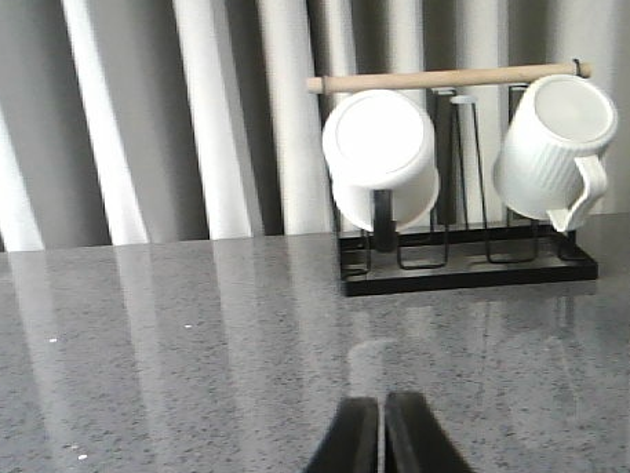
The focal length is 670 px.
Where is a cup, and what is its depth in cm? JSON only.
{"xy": [549, 177], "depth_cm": 53.6}
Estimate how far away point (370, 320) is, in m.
0.535
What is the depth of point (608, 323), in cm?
51.0
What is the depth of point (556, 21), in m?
0.716
